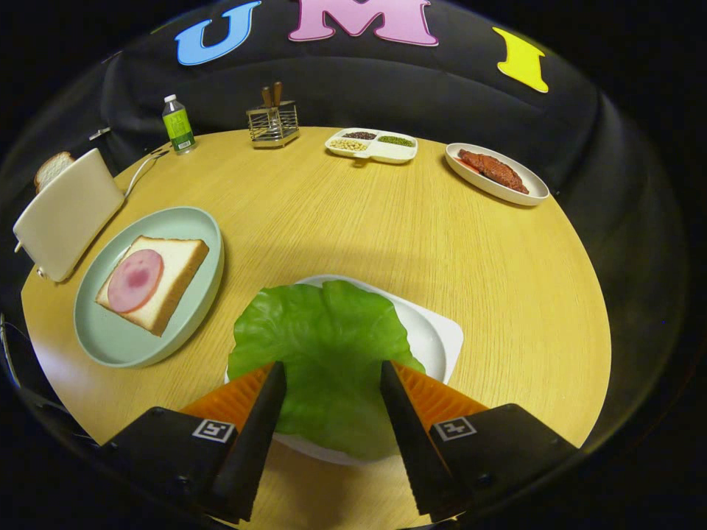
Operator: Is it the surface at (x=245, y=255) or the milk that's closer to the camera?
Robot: This photo doesn't show any milk.
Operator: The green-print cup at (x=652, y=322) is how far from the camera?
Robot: I can't find the green-print cup in this picture.
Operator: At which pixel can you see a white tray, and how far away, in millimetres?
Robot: (x=437, y=335), 166 millimetres
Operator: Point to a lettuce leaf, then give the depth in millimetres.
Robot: (x=323, y=346), 143 millimetres
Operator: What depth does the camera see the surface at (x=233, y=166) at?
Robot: 371 millimetres
